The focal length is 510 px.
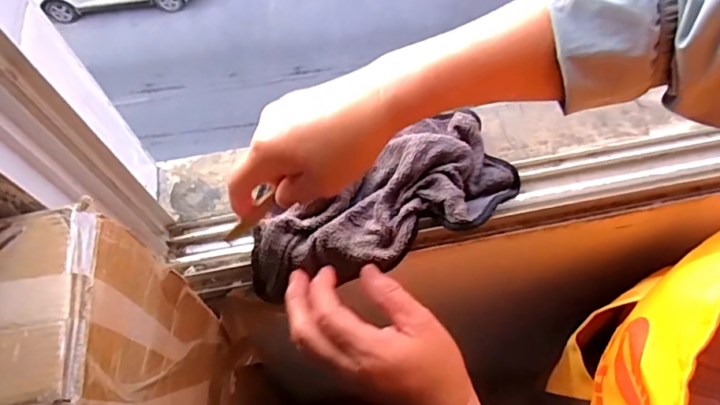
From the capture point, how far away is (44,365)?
224 millimetres

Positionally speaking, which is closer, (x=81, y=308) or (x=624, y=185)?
(x=81, y=308)

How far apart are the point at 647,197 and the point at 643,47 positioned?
7.65 inches

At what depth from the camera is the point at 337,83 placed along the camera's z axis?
36.3 centimetres

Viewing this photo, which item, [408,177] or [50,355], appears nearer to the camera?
[50,355]

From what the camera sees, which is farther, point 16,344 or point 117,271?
point 117,271

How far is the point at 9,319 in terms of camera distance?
0.765ft

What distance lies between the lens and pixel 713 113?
1.047 ft

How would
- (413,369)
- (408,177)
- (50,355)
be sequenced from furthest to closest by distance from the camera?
(408,177), (413,369), (50,355)

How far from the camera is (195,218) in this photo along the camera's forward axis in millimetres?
473

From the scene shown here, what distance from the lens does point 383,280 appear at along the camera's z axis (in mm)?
375

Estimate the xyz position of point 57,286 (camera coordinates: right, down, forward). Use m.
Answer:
(-0.141, 0.040, 0.244)

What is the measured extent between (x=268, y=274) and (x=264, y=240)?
0.028 meters

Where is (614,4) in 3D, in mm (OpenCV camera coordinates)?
(148, -115, 291)

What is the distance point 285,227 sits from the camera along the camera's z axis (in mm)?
435

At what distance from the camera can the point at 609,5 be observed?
29.2cm

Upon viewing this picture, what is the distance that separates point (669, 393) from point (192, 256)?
0.376 m

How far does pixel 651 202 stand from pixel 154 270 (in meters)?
0.410

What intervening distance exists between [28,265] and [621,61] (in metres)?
0.338

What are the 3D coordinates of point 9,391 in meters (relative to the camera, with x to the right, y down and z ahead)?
(-0.148, 0.080, 0.219)

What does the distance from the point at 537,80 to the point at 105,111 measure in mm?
321

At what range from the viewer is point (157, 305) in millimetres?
318

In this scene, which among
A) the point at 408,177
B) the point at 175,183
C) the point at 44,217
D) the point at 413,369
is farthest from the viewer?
the point at 175,183
